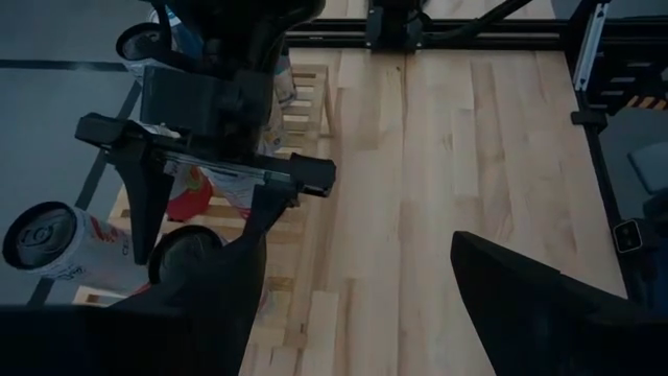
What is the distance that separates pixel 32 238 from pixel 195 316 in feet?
0.92

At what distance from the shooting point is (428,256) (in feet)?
1.80

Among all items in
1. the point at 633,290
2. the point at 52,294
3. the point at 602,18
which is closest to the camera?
the point at 633,290

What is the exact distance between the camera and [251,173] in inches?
9.64

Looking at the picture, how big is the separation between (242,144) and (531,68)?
71.0 cm

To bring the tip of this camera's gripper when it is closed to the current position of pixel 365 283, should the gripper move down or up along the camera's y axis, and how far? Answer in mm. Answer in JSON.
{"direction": "down", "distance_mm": 127}

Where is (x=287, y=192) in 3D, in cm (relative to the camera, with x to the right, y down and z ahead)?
(-3.3, 0.1, 23.0)

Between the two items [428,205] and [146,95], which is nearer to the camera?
[146,95]

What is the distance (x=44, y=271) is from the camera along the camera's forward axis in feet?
0.81

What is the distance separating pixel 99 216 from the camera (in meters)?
1.57

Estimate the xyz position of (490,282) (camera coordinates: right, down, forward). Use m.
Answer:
(0.040, 0.024, 0.087)

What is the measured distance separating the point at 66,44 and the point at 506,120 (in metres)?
2.73

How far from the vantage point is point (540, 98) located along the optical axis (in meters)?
0.67

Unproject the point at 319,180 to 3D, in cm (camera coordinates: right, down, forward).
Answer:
(-1.1, -0.8, 23.0)

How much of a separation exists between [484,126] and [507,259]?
24.94 inches

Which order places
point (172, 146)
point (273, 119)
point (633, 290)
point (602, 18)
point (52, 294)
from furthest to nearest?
point (52, 294) → point (602, 18) → point (633, 290) → point (273, 119) → point (172, 146)

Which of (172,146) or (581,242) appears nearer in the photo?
(172,146)

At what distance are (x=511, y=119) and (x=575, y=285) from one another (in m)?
0.67

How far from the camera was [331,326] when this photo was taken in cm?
51.2

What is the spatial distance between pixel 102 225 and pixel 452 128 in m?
0.58

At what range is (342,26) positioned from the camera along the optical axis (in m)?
0.78

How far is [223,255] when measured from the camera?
3.29 inches

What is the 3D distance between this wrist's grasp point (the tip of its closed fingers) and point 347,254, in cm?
45.8

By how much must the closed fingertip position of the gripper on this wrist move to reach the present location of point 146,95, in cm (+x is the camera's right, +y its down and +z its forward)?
(-11.7, -7.3, 8.0)

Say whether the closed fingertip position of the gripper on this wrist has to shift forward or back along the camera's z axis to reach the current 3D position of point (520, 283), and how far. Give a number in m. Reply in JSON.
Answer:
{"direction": "back", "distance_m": 0.034}

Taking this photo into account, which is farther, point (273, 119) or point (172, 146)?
point (273, 119)

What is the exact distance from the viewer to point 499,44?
2.390 ft
